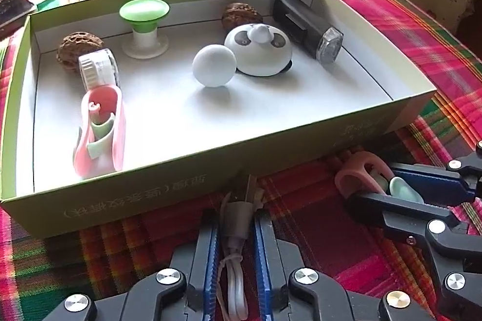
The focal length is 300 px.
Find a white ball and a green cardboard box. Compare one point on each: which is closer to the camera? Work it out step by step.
White ball: pixel (214, 64), depth ≈ 16.7 cm
Green cardboard box: pixel (185, 180), depth ≈ 11.6 cm
Comparison: 11.6 < 16.7
Answer: green cardboard box
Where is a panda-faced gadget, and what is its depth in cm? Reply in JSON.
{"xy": [258, 50], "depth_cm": 18.5}
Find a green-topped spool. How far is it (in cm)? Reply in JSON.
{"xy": [143, 25], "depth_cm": 17.3}
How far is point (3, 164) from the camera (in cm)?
8.9
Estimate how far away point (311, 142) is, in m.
0.135
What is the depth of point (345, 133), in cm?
14.4
